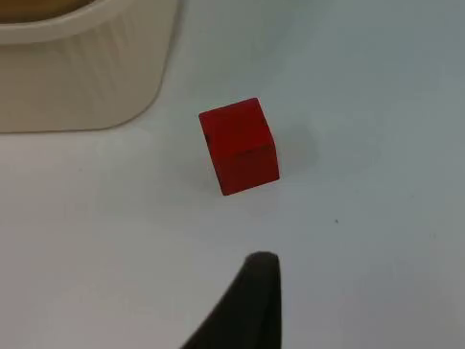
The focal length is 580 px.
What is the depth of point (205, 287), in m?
0.423
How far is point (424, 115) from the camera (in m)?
0.513
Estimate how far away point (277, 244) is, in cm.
44.1
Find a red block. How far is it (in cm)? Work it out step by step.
Pixel: (241, 146)
Edge pixels: (228, 105), (254, 187)
Span in the image = √((254 - 228)² + (187 - 105)²) = 86 px
Physical span ≈ 6.9 cm
Distance = focal length · physical span / span in the image = 580 · 6.9 / 86 = 46.5 cm
